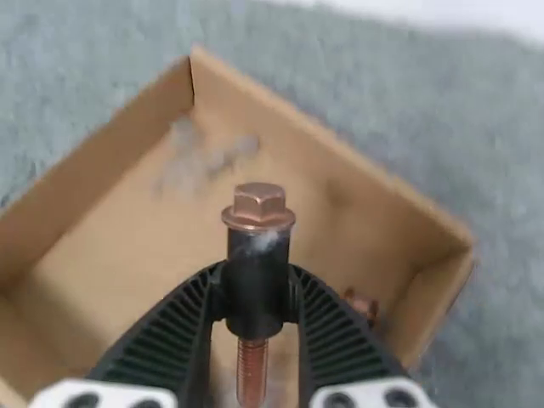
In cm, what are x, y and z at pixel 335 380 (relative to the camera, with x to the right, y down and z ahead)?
(1.4, 3.7, 7.9)

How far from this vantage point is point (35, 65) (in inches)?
10.89

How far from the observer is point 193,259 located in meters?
0.221

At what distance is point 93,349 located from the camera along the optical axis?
0.667 ft

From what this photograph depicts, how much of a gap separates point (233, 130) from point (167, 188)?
56 millimetres

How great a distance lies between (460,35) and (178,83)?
0.230 m

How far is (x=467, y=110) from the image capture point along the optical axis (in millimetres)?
289

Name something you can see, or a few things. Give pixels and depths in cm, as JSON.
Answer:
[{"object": "cardboard box", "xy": [103, 255], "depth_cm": 22.1}]

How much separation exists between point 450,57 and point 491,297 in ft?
0.616

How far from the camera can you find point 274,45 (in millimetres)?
299

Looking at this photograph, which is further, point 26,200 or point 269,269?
point 26,200

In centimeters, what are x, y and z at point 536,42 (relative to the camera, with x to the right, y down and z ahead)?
(21.9, -13.0, 31.3)

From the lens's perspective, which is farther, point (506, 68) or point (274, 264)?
point (506, 68)

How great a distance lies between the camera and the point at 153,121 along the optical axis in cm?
23.6

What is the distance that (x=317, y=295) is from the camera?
10.6cm

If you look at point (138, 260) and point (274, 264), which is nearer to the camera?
point (274, 264)

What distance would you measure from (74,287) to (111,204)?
0.168 ft

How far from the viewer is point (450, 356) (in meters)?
0.219
